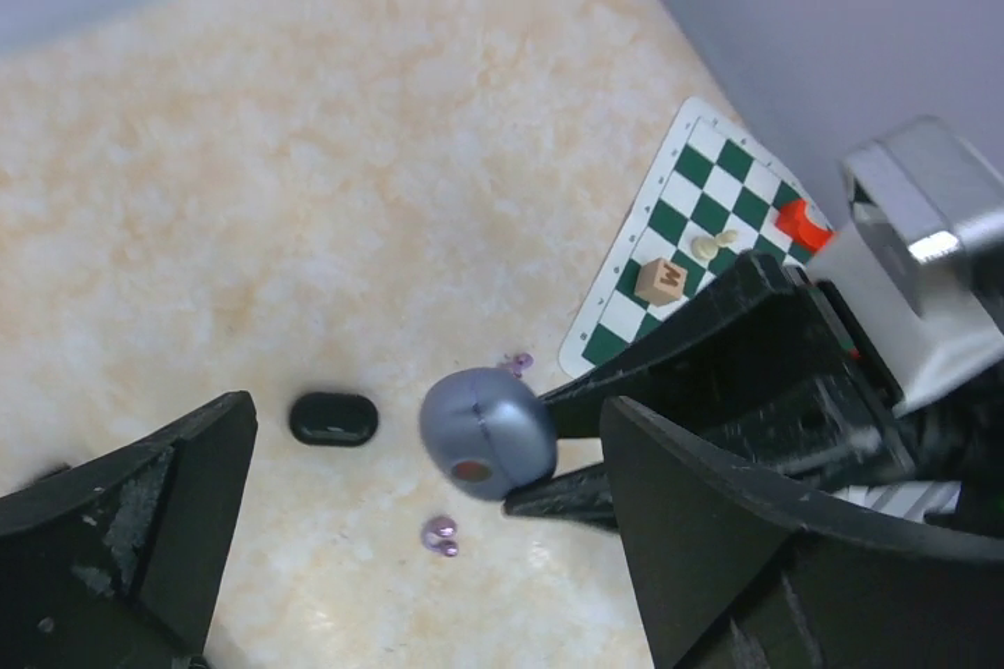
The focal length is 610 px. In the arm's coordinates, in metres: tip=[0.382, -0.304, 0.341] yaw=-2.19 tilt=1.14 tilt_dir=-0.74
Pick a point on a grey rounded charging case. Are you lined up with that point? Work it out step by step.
Grey rounded charging case: pixel (488, 432)
Where the gripper would land if it went straight down: (315, 467)
Error right in the image ≈ 0.038 m
Error up in the image ≈ 0.001 m
Image right, in the arm's axes = (cos(yaw), sin(yaw)) = (cos(-2.19), sin(-2.19)) = (-0.580, -0.814)
Image up, in the arm's axes = (-sin(yaw), cos(yaw)) = (0.814, -0.580)
Move = error right × image right + error up × image up = 0.038 × (-0.580, -0.814) + 0.001 × (0.814, -0.580) = (-0.021, -0.032) m
New position = tip + move = (0.382, -0.304) + (-0.021, -0.032) = (0.361, -0.336) m
Distance to move = √((-0.021)² + (-0.032)²) = 0.038 m
Lined up (within 0.02 m)? 0.038 ≥ 0.02, so no
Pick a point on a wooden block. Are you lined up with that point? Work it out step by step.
Wooden block: pixel (660, 279)
Where the gripper would land if it went straight down: (315, 467)
Error right in the image ≈ 0.287 m
Error up in the image ≈ 0.162 m
Image right, in the arm's axes = (cos(yaw), sin(yaw)) = (cos(-2.19), sin(-2.19)) = (-0.580, -0.814)
Image up, in the arm's axes = (-sin(yaw), cos(yaw)) = (0.814, -0.580)
Move = error right × image right + error up × image up = 0.287 × (-0.580, -0.814) + 0.162 × (0.814, -0.580) = (-0.035, -0.328) m
New position = tip + move = (0.382, -0.304) + (-0.035, -0.328) = (0.347, -0.632) m
Distance to move = √((-0.035)² + (-0.328)²) = 0.330 m
Lined up (within 0.02 m)? 0.330 ≥ 0.02, so no
